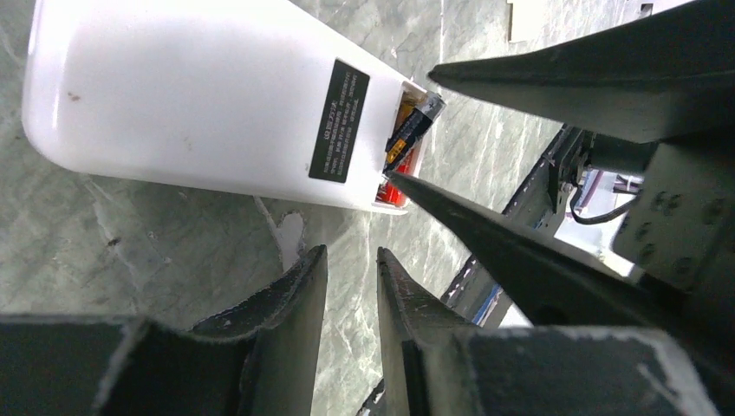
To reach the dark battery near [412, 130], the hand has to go right.
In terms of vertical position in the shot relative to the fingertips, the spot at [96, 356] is further down.
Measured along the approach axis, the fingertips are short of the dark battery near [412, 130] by 0.037m.
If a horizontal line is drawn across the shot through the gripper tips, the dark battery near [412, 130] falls above it.
